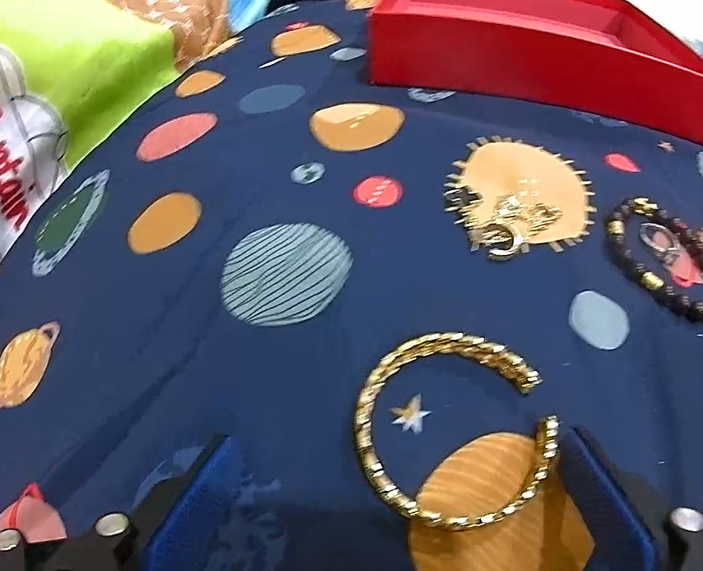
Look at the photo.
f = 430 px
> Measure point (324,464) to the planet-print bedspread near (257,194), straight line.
About 12.2 cm.
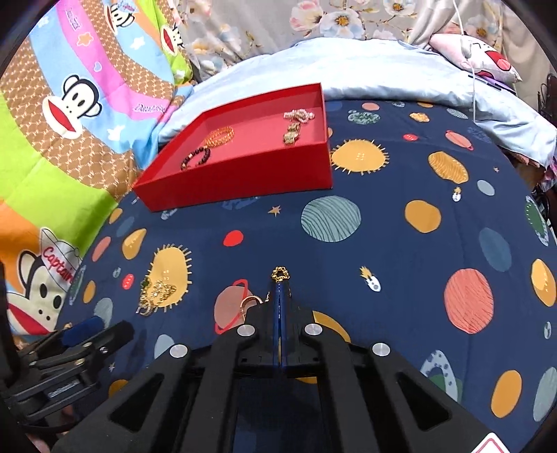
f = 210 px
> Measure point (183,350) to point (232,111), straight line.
About 41.2 cm.
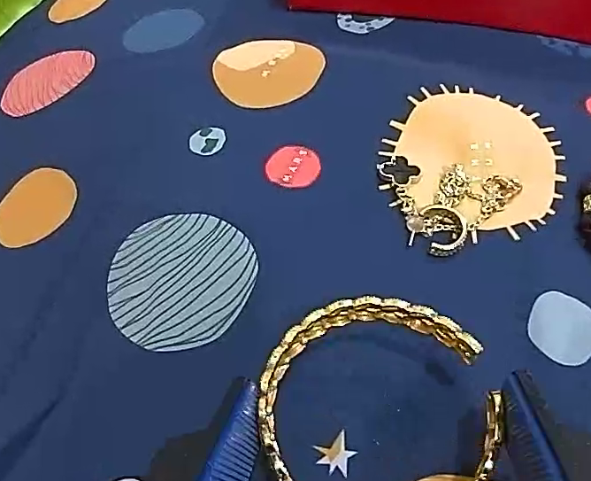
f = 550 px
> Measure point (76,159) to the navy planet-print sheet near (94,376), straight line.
About 9.1 cm.
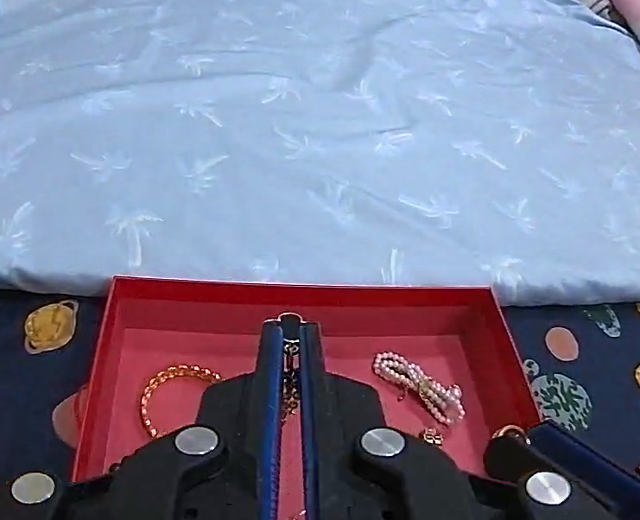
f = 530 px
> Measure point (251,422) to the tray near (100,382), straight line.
About 20.7 cm.
